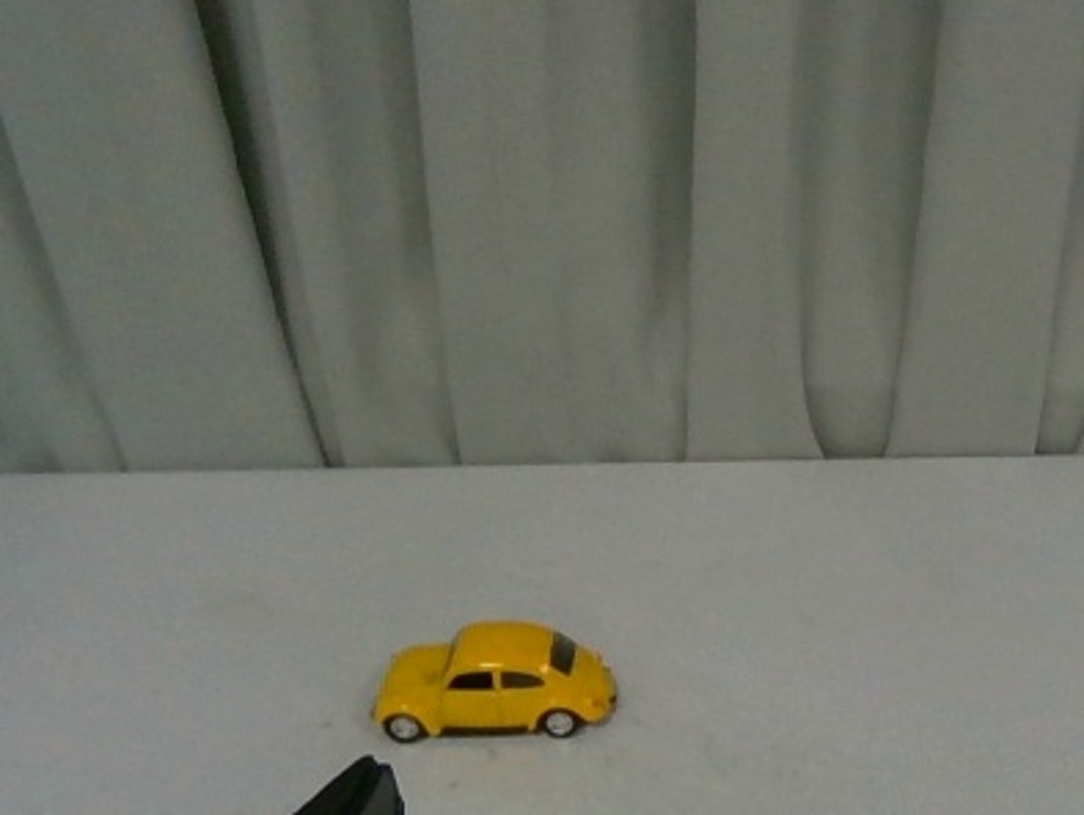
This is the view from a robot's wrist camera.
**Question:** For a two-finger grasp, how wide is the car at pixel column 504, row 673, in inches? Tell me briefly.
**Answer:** Width-wise, the car at pixel column 504, row 673 comes in at 1.8 inches.

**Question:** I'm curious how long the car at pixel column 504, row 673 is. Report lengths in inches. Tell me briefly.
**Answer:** The real-world length of the car at pixel column 504, row 673 comes to approximately 3.8 inches.

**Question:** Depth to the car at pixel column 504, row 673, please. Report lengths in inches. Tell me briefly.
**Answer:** The car at pixel column 504, row 673 has a depth from the camera of 17.4 inches.

